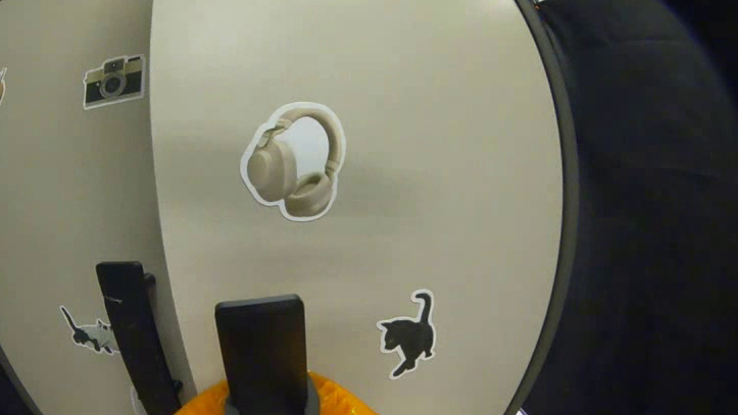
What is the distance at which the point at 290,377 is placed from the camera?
10.0 centimetres

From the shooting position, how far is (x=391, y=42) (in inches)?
5.31

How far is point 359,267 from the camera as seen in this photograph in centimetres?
14.4

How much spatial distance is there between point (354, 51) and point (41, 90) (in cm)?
20.5

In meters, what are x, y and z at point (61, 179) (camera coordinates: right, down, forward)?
(-0.185, -0.026, 0.135)

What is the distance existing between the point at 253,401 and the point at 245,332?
33 mm

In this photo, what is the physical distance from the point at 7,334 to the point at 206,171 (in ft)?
0.92

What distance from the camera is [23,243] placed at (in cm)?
13.1

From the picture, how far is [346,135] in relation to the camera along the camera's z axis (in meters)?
0.13

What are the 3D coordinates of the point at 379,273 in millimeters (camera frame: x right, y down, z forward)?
(6, 34, 148)

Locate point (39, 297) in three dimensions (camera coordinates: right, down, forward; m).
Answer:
(-0.235, 0.073, 0.138)

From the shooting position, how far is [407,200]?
5.83 inches

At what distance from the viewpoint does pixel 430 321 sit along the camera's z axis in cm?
16.3

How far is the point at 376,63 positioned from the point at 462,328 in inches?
6.32

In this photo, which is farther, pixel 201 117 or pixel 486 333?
pixel 486 333

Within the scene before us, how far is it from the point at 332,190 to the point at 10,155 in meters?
0.23

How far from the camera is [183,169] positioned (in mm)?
106

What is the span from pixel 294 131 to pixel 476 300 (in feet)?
0.45

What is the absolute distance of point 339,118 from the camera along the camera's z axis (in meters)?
0.13

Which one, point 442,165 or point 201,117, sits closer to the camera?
point 201,117
